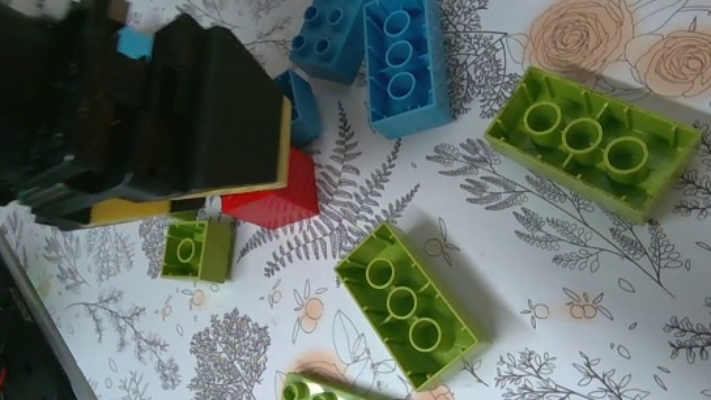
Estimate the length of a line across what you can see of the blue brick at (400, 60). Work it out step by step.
Real size ≈ 3.5 cm
Edges: (367, 64), (444, 55)
Size in pixels = √((444 − 367)² + (64 − 55)²) = 78 px
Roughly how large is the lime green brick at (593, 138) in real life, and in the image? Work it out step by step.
Real size ≈ 6.4 cm
Edges: (512, 97), (675, 181)
Size in pixels = √((675 − 512)² + (181 − 97)²) = 183 px
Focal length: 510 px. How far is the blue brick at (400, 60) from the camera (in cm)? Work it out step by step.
Depth = focal length × real size / size in pixels = 510 × 3.5 / 78 = 22.9 cm
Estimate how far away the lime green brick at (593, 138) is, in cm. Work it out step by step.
Depth = focal length × real size / size in pixels = 510 × 6.4 / 183 = 17.8 cm
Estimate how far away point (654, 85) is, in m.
0.191
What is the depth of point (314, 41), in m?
0.261
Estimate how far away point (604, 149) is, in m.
0.181
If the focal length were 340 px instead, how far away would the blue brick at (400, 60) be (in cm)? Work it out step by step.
Depth = focal length × real size / size in pixels = 340 × 3.5 / 78 = 15.3 cm
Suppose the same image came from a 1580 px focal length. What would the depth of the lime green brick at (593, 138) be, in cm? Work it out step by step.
Depth = focal length × real size / size in pixels = 1580 × 6.4 / 183 = 55.3 cm
